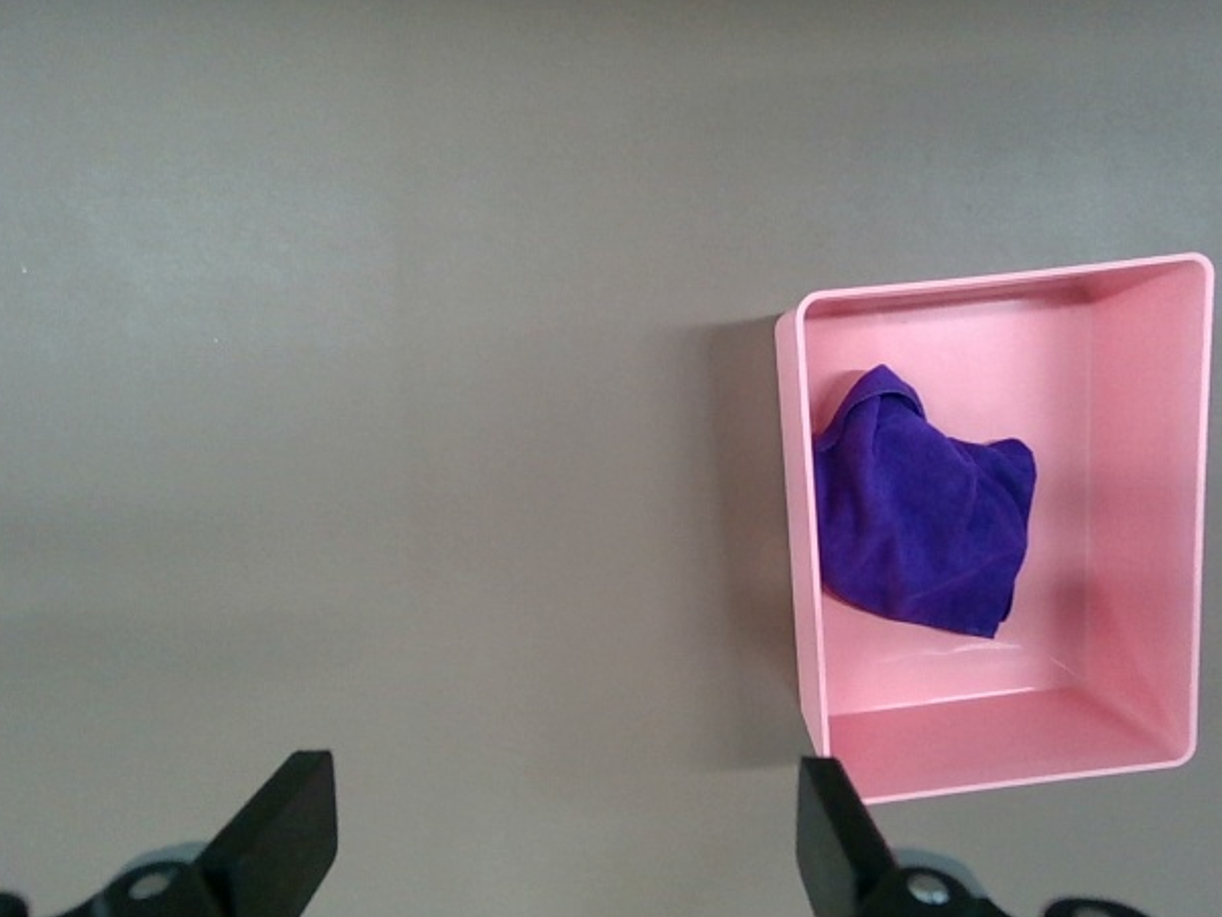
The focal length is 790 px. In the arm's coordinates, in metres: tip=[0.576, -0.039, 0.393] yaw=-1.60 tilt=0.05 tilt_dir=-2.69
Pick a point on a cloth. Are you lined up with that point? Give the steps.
Cloth: pixel (926, 523)
Spot straight below the gripper: (593, 482)
Gap right in the image: about 0.227 m
Gap up in the image: about -0.025 m
Image right, in the arm's axes = (cos(yaw), sin(yaw)) = (cos(-1.60), sin(-1.60)) = (-0.029, -1.000)
Image up, in the arm's axes = (-sin(yaw), cos(yaw)) = (1.000, -0.029)
Move = gap right * image right + gap up * image up = 0.227 * (-0.029, -1.000) + (-0.025) * (1.000, -0.029) = (-0.032, -0.226) m
New position = tip + move = (0.576, -0.039) + (-0.032, -0.226) = (0.544, -0.265) m
Distance to move = sqrt((-0.032)^2 + (-0.226)^2) = 0.228 m
Lined up (within 0.02 m)? 0.228 >= 0.02, so no
